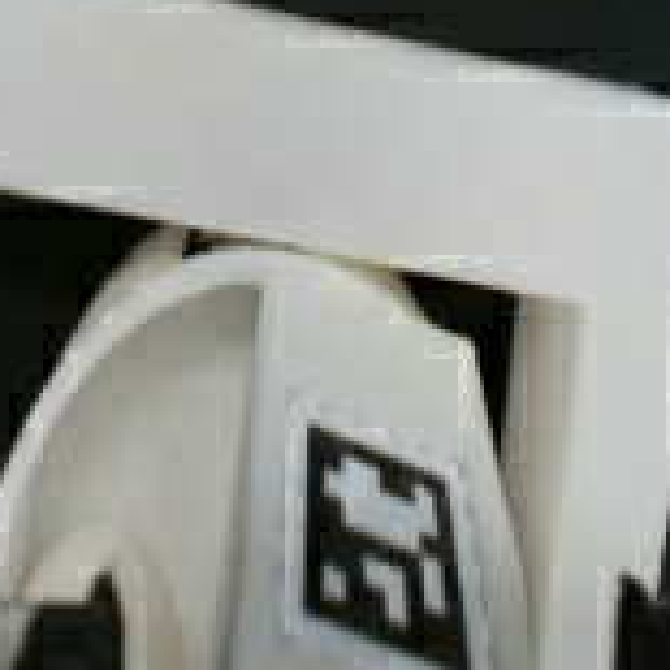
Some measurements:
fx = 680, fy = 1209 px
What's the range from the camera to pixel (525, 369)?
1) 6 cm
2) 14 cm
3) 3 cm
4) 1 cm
2) 14 cm
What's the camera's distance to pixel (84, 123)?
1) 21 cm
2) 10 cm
2) 10 cm
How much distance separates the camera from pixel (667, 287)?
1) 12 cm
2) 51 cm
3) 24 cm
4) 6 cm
1) 12 cm
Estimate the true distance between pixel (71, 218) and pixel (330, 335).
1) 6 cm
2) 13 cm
1) 6 cm
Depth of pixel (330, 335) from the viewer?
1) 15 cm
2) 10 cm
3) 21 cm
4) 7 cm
2) 10 cm
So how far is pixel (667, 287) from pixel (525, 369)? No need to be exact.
3 cm.
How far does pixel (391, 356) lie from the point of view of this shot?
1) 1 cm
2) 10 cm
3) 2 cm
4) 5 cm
2) 10 cm
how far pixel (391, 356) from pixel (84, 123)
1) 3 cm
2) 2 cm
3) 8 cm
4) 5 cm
4) 5 cm
